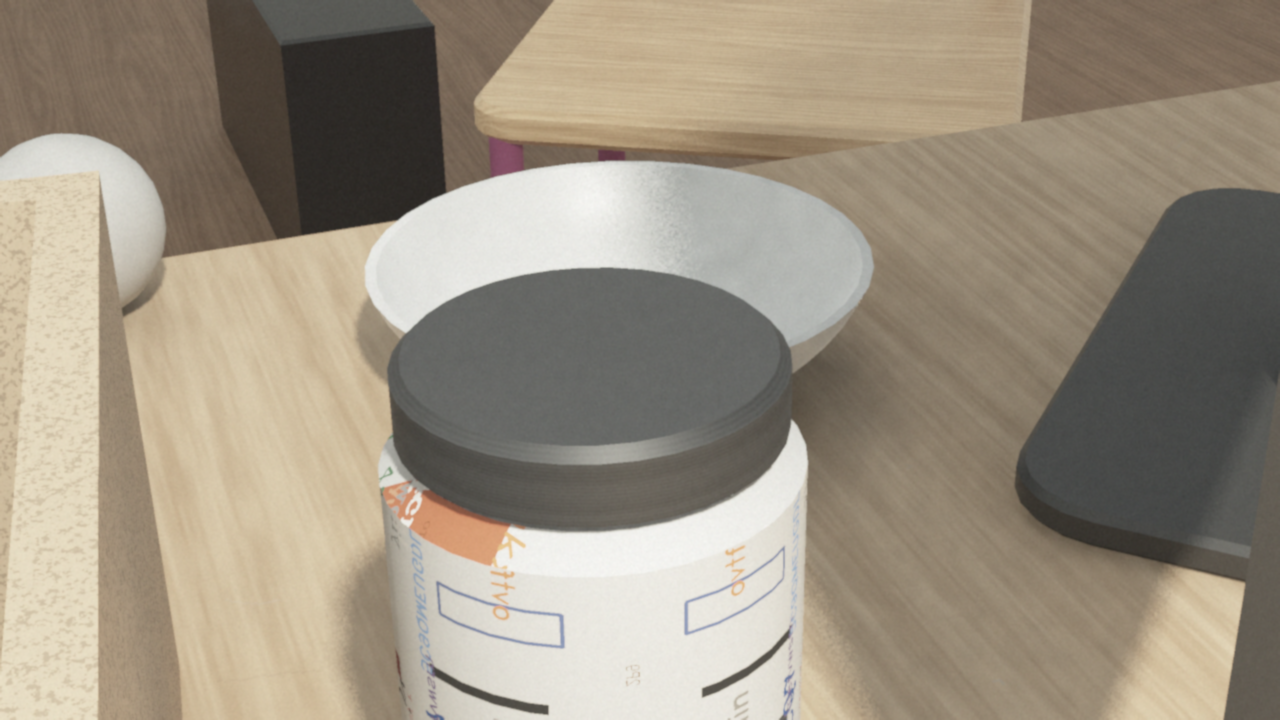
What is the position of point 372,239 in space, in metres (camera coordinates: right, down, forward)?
(-0.089, -0.040, 0.630)

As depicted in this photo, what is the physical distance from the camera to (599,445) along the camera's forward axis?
0.918ft

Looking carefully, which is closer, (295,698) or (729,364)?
(729,364)

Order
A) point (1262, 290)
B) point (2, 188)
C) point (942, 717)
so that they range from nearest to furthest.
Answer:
point (2, 188) → point (942, 717) → point (1262, 290)

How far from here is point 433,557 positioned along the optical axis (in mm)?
295

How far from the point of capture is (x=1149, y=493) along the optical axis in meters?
0.47

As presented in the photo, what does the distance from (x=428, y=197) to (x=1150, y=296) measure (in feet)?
5.67

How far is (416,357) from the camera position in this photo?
0.30 meters

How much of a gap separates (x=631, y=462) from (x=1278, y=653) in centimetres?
9.5

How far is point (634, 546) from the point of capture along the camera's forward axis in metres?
0.29

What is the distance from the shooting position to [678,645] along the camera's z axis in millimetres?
294

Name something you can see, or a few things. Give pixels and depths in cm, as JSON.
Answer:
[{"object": "jar", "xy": [595, 504], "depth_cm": 28.2}]

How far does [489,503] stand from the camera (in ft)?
0.94

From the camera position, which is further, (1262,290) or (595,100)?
(595,100)

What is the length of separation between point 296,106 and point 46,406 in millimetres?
1884

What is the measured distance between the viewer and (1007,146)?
0.69 meters

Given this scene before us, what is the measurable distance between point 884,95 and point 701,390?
50.02 inches

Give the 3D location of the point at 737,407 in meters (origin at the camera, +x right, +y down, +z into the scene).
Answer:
(0.015, 0.007, 0.289)
